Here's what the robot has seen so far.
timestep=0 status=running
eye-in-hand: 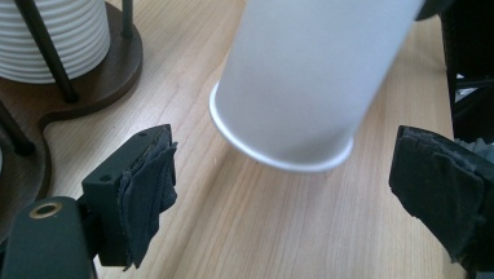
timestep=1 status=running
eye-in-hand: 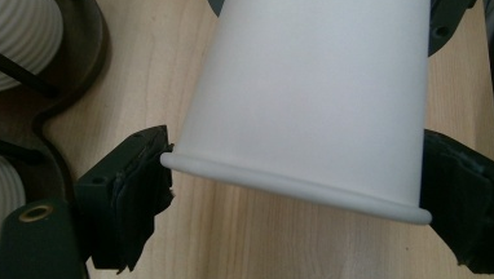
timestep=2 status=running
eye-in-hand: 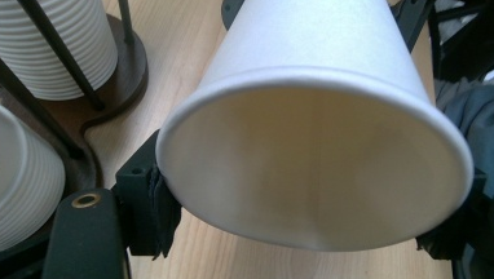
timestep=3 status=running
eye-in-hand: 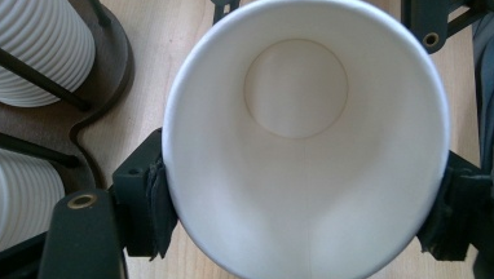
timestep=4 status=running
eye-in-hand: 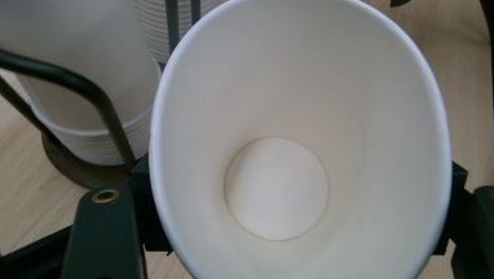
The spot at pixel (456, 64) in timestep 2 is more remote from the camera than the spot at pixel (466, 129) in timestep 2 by 0.148 meters.
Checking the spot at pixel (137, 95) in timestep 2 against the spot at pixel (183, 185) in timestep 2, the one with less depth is the spot at pixel (183, 185) in timestep 2.
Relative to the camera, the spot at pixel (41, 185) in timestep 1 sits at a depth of 0.149 meters.
